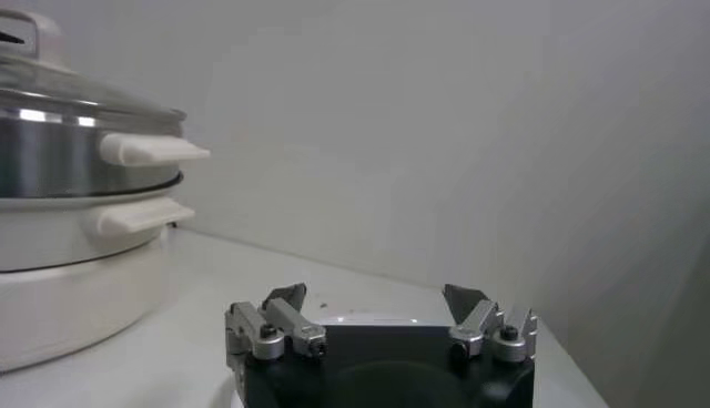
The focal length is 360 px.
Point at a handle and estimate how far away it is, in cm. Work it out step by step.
Pixel: (131, 151)
Edge pixels: (100, 148), (208, 154)
Size in pixels = sqrt((208 - 100)**2 + (154 - 148)**2) = 108 px
Real size ~ 8.9 cm
Distance from the camera = focal length * real size / size in pixels = 360 * 8.9 / 108 = 29.7 cm
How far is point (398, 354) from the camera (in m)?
0.148
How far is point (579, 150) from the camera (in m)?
0.563
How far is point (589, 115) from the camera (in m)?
0.552
